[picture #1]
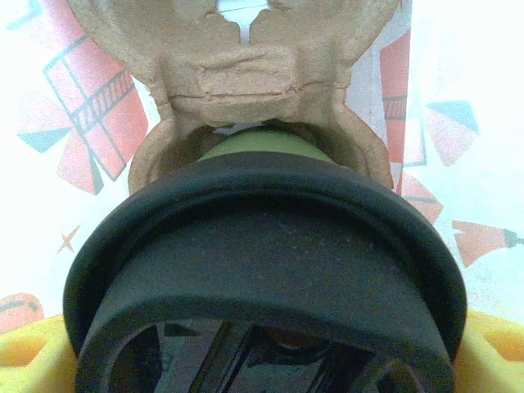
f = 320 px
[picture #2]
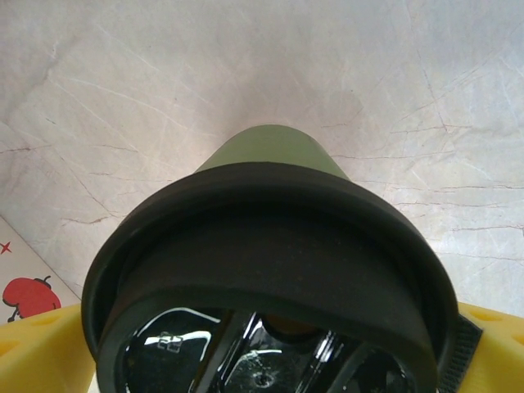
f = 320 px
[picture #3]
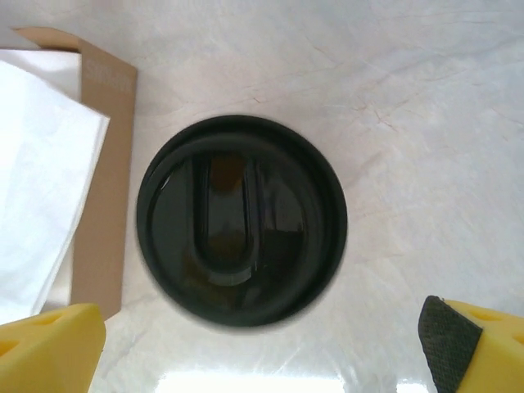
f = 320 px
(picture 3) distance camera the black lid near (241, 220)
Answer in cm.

11.7

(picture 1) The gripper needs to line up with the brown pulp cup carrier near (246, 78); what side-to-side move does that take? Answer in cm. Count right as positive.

-0.6

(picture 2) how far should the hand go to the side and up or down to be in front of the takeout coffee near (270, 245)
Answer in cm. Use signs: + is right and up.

(+0.1, +3.9)

